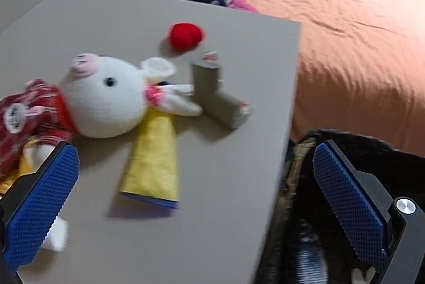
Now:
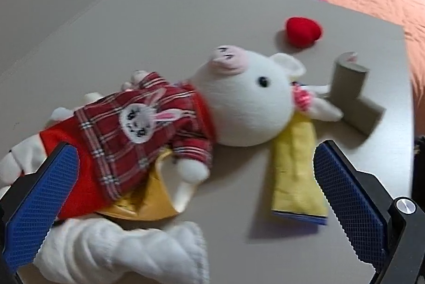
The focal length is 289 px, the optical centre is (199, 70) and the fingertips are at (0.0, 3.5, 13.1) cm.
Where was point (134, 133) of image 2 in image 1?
[12, 126]
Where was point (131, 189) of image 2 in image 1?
[11, 169]
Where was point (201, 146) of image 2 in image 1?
[60, 135]
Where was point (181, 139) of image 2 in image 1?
[45, 129]
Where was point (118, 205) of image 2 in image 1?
[3, 182]
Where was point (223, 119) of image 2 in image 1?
[77, 113]
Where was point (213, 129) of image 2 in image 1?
[72, 122]
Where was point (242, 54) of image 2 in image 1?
[95, 59]
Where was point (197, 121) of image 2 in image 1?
[57, 116]
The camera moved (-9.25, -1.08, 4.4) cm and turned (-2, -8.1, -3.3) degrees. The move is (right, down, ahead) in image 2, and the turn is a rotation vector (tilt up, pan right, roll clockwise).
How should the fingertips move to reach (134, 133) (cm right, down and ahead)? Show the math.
Same point in image 1: (12, 126)
Lens distortion: too large to triangulate
Estimated depth ≈ 19.7 cm
Right of the camera ≈ -4.6 cm
Down from the camera ≈ 4.4 cm
Offset = (right, down, depth) - fingertips = (-4.6, 4.4, 19.7) - (0.0, 3.5, 13.1) = (-4.6, 0.9, 6.6) cm
Is that point where the fingertips would close? no
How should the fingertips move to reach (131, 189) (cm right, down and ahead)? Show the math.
Same point in image 1: (11, 169)
Lens distortion: too large to triangulate
Estimated depth ≈ 18.0 cm
Right of the camera ≈ -4.6 cm
Down from the camera ≈ 8.0 cm
Offset = (right, down, depth) - fingertips = (-4.6, 8.0, 18.0) - (0.0, 3.5, 13.1) = (-4.6, 4.5, 4.9) cm
Is that point where the fingertips would close? no
